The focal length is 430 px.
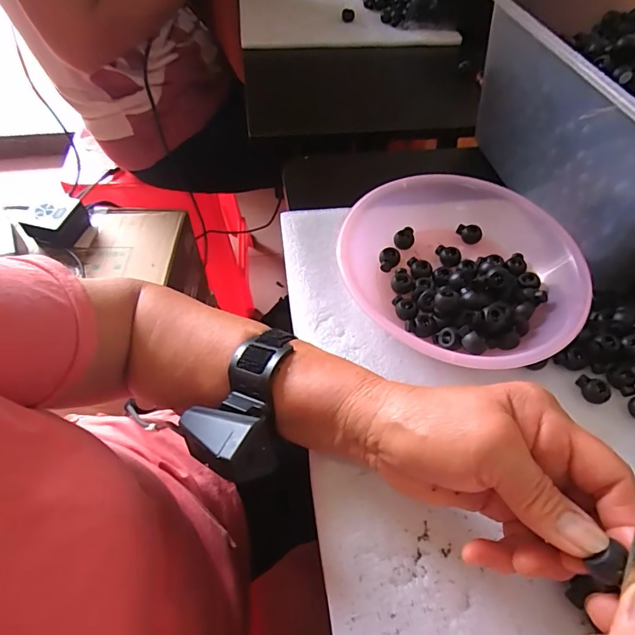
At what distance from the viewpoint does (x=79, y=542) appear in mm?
203

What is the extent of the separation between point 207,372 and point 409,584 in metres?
0.18

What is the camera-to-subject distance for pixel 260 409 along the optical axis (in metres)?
0.27

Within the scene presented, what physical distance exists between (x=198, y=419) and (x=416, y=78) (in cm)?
69.0

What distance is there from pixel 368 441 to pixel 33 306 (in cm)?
20.6

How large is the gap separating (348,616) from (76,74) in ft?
2.54

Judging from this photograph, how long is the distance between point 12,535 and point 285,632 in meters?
0.65

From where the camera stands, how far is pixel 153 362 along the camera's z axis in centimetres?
30.6

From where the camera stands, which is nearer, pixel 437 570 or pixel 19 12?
pixel 437 570

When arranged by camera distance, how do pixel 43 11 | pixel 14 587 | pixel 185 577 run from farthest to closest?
1. pixel 43 11
2. pixel 185 577
3. pixel 14 587

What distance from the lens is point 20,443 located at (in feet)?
0.68

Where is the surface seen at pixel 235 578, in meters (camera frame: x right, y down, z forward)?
(-0.074, 0.235, 0.386)

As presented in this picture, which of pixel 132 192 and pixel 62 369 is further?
pixel 132 192

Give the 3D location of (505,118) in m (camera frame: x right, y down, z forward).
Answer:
(0.188, -0.198, 0.426)

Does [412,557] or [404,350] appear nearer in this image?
[412,557]

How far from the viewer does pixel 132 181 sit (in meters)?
0.85

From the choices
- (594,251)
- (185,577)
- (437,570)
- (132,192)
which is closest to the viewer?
(437,570)

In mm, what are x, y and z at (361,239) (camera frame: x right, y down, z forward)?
(37, -65, 361)

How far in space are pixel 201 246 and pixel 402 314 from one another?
731mm

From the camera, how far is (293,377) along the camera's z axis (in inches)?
10.30

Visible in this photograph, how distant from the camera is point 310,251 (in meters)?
0.38

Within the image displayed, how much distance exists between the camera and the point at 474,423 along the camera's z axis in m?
0.20

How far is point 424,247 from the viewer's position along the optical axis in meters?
0.39
